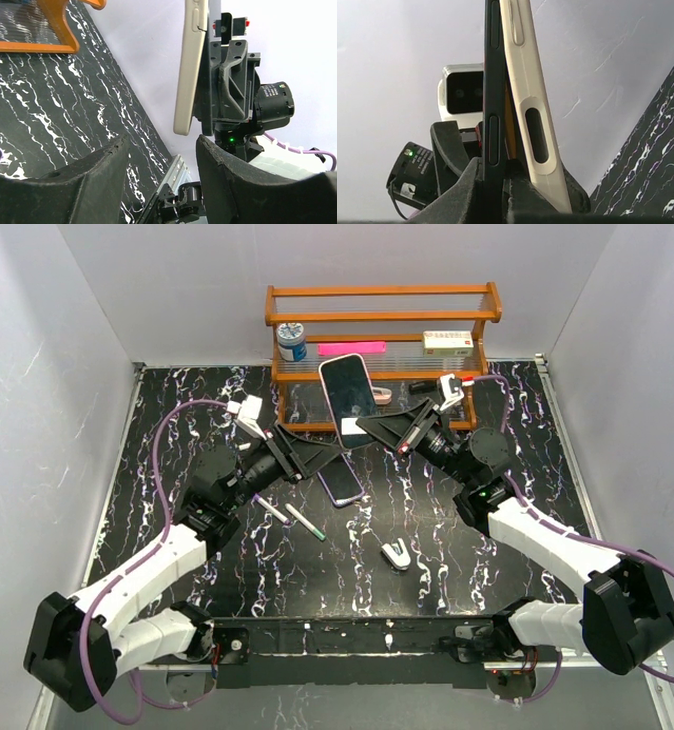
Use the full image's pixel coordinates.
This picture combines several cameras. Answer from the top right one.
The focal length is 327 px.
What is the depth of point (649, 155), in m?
0.645
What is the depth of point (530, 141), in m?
0.108
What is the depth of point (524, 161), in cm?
11.9
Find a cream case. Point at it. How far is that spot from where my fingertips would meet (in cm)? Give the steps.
Where the fingertips would meet: pixel (496, 165), depth ≈ 14.9 cm
Cream case: pixel (525, 94), depth ≈ 10.9 cm
Forward = object depth - fingertip depth = 10.9 - 14.9 = -4.0 cm
Right of the fingertips ≈ 1.2 cm
Down from the fingertips ≈ -2.9 cm
Distance = √(forward² + right² + down²) = √((-4.0)² + 1.2² + (-2.9)²) = 5.1 cm
